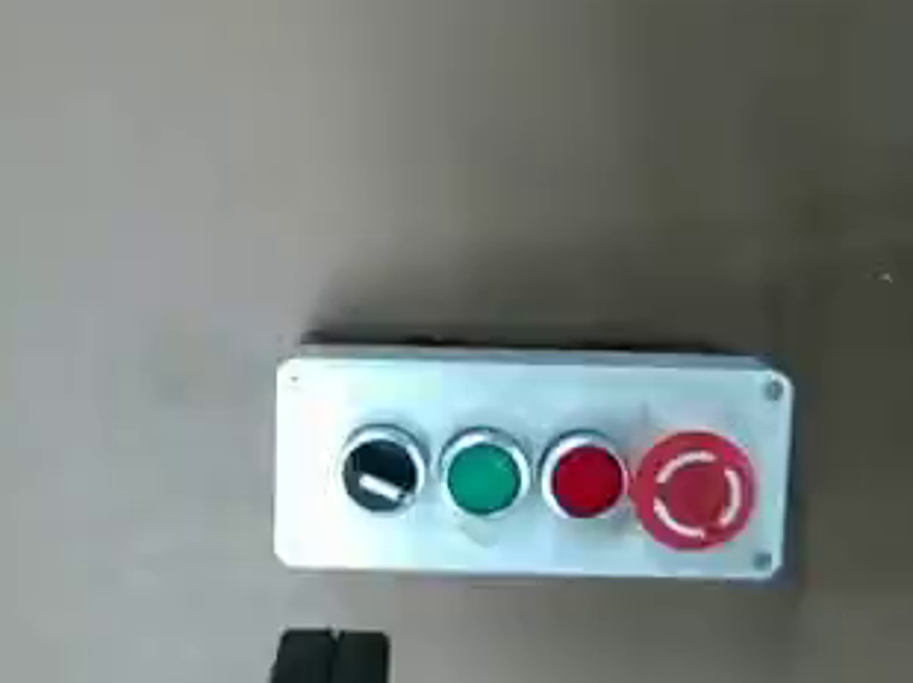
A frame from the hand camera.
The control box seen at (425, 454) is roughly 7 cm across.
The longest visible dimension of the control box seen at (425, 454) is 17 cm.
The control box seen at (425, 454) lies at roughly 38 cm from the camera.
